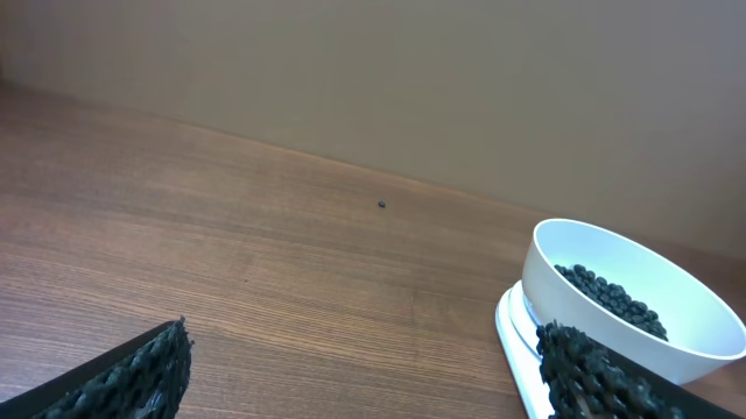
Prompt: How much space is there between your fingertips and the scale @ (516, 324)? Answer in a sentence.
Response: The gap from the gripper tips to the scale @ (516, 324) is around 280 millimeters.

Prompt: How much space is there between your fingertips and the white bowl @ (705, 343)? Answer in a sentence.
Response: The gap from the gripper tips to the white bowl @ (705, 343) is around 350 millimeters.

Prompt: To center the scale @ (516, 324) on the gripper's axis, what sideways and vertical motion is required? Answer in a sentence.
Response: The sideways and vertical offset from the gripper's axis to the scale @ (516, 324) is 127 millimeters to the right and 166 millimeters down.

